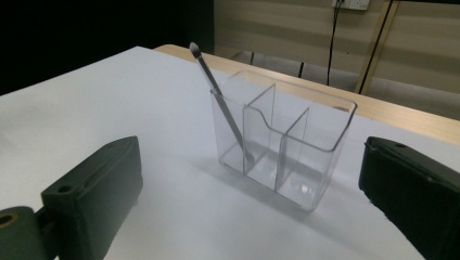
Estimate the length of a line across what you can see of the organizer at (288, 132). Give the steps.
Actual size ≈ 11.1 cm
Edge pixels: (255, 180), (289, 84)
Apparent size = √((289 − 255)² + (180 − 84)²) = 102 px
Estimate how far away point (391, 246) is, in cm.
20.7
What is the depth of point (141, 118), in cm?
37.7
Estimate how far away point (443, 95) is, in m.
1.469
